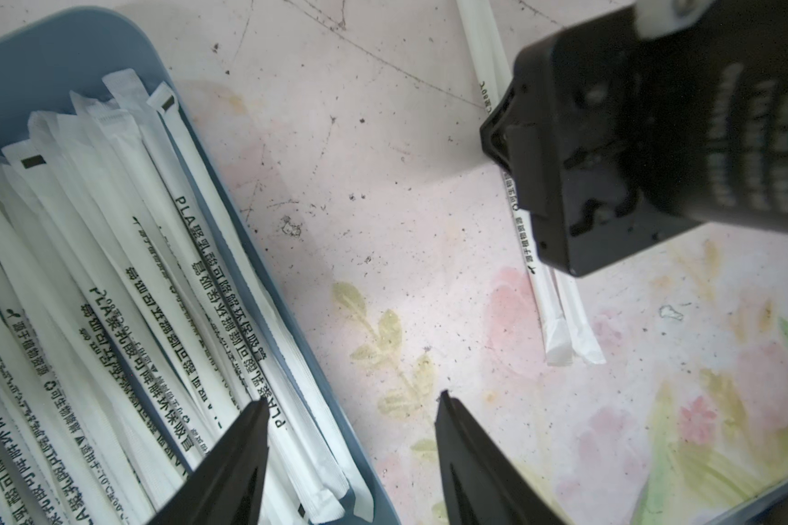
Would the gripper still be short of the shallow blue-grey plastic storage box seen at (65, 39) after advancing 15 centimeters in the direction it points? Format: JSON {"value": false}
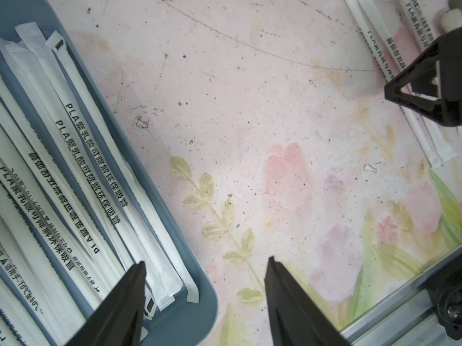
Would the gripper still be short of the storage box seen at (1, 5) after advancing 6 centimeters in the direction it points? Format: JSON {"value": true}
